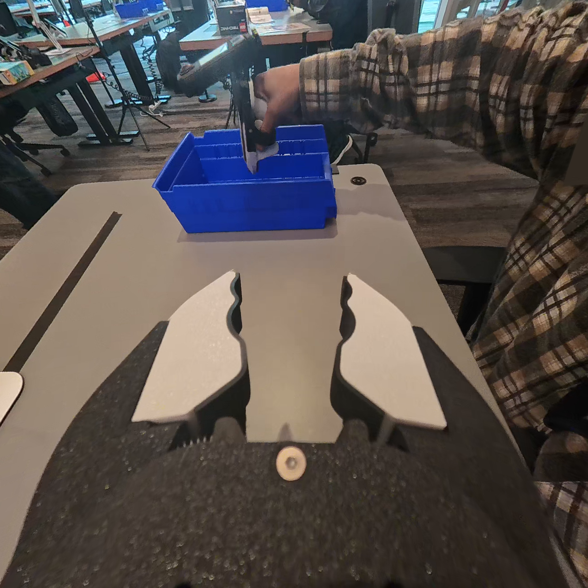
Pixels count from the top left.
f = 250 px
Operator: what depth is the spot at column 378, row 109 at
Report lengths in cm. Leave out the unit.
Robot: 36.2
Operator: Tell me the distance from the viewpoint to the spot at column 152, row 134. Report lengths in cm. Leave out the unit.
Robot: 268.2
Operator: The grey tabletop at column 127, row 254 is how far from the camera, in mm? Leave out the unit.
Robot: 447
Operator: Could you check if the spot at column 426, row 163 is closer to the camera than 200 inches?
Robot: yep
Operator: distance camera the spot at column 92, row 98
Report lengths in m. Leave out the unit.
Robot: 2.368
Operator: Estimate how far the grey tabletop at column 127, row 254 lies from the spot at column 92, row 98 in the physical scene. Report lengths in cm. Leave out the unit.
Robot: 310.3
